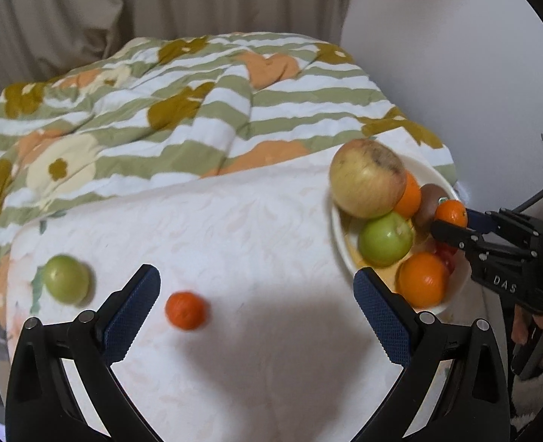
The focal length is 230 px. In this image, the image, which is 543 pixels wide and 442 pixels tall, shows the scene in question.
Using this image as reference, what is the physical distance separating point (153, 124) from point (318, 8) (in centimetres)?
113.1

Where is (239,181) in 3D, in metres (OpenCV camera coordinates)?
(-0.038, -0.047, 0.270)

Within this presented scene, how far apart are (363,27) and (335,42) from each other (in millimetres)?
248

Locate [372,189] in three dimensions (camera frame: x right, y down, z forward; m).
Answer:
(0.078, -0.023, 0.165)

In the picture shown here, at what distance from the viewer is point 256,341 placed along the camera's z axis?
7.46 inches

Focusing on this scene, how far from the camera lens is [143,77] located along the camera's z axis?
64.3cm

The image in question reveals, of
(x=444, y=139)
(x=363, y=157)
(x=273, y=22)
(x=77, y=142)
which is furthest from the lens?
(x=273, y=22)

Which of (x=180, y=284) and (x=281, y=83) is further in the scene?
(x=281, y=83)

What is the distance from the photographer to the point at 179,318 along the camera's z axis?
167mm

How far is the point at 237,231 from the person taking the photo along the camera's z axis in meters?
0.234

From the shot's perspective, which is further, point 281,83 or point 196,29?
point 196,29

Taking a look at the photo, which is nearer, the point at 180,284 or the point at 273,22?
the point at 180,284

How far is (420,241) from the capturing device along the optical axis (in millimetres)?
237

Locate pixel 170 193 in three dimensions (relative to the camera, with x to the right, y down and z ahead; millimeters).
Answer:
(-117, -30, 252)

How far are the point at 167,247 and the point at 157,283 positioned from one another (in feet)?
0.421

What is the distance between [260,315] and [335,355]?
0.269ft

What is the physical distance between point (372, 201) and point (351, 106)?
0.579m

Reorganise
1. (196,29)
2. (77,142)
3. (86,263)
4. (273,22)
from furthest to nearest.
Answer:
(273,22) → (196,29) → (77,142) → (86,263)

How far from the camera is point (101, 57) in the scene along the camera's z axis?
717mm

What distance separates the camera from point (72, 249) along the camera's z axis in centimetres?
20.1

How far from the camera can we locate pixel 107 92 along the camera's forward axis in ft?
1.749

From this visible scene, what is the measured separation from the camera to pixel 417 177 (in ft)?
0.866

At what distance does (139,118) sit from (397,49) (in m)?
0.975
